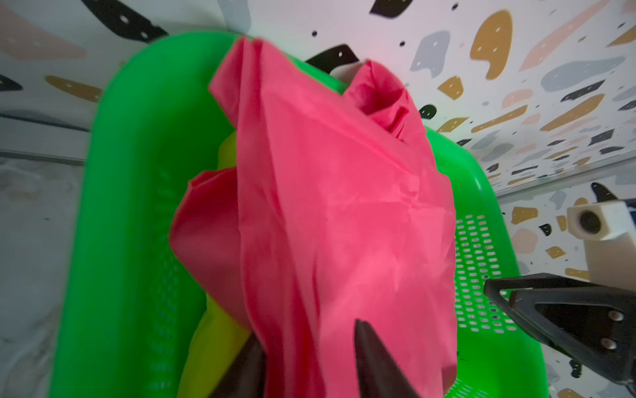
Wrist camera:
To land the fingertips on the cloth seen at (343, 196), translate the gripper one centimetre right, four centimetres up and three centimetres forward.
